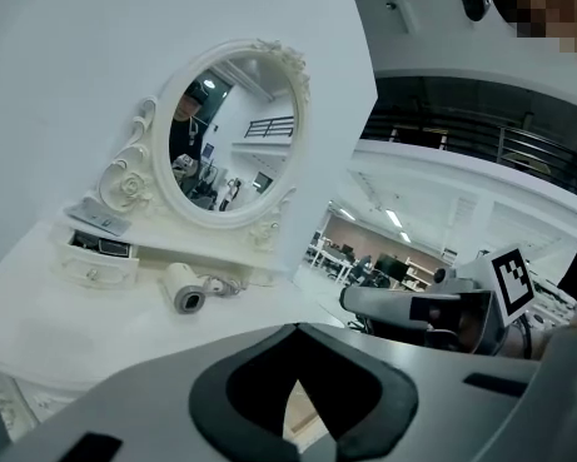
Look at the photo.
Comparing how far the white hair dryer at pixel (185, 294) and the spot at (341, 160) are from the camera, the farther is the spot at (341, 160).
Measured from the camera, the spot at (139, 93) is 355 mm away.
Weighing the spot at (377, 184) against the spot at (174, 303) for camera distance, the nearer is the spot at (174, 303).
